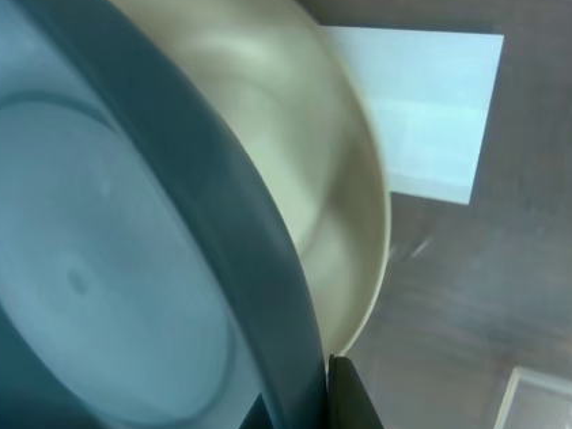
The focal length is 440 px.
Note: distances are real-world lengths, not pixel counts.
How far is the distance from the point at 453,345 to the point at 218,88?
0.18 meters

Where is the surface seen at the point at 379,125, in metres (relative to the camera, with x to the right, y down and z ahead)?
(0.045, -0.043, 0.211)

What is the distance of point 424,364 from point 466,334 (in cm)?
2.9

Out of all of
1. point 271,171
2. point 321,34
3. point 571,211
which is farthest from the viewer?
point 271,171

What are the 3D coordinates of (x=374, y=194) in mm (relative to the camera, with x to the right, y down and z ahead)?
(43, -10, 215)

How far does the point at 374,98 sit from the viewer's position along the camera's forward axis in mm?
209

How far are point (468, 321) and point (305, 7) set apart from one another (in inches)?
6.84

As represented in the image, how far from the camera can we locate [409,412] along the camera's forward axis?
9.54 inches

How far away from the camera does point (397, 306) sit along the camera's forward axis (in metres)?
0.23

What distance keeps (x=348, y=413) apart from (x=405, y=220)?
158 mm

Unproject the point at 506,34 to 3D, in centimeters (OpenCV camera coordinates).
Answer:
(9.2, -7.5, 18.2)

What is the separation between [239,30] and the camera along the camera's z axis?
215mm

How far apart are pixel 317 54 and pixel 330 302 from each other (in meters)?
0.13

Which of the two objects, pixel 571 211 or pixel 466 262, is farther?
pixel 466 262

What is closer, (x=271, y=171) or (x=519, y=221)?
(x=519, y=221)

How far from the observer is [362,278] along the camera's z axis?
0.754 feet

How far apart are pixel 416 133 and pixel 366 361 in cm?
12.9

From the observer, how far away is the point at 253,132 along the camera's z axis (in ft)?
0.75

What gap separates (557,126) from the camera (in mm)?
182

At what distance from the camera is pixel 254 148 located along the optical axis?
231mm

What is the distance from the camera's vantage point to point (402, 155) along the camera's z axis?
21.0cm

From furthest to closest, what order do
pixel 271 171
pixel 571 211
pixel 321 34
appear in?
pixel 271 171
pixel 321 34
pixel 571 211

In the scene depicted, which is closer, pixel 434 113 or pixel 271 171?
pixel 434 113
